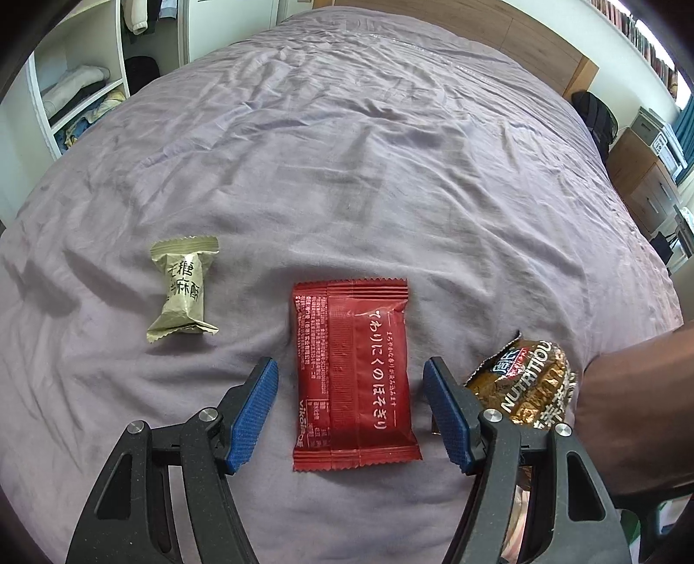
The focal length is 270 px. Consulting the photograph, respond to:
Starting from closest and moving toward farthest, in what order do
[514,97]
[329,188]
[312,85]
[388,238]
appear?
[388,238]
[329,188]
[312,85]
[514,97]

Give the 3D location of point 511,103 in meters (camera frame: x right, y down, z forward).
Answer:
(0.455, -0.530, 0.494)

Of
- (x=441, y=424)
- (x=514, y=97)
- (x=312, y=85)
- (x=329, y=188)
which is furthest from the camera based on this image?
(x=514, y=97)

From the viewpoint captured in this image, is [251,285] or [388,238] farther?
[388,238]

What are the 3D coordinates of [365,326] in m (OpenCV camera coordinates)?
(0.008, 0.015, 0.119)

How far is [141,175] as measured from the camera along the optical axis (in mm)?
159

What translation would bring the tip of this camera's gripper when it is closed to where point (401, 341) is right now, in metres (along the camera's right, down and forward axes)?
(0.025, -0.013, -0.011)

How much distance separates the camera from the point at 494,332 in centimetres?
13.6

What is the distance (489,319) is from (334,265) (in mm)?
93

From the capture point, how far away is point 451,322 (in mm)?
133

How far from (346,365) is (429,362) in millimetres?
36

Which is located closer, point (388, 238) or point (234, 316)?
point (234, 316)

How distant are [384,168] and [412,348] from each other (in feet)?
0.446

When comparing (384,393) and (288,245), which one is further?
(288,245)

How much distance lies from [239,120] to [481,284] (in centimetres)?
26.9

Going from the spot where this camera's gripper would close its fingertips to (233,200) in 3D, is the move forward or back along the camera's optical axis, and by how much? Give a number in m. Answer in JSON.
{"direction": "forward", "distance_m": 0.026}

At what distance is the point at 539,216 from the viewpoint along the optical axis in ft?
0.683

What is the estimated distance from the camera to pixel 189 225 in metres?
0.139

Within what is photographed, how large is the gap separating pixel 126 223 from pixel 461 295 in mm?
228

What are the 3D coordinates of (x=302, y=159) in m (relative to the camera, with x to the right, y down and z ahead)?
(-0.036, -0.106, 0.189)

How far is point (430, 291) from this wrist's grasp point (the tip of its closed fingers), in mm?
57

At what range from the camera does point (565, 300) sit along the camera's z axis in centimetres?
16.5

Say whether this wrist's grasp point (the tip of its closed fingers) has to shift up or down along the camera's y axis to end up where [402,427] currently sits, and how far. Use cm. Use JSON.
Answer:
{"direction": "down", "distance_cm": 2.4}

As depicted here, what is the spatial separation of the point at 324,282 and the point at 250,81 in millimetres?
357

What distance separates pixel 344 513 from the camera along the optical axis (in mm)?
89

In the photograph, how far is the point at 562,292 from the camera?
0.554 ft

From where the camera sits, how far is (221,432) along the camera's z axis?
0.224 feet
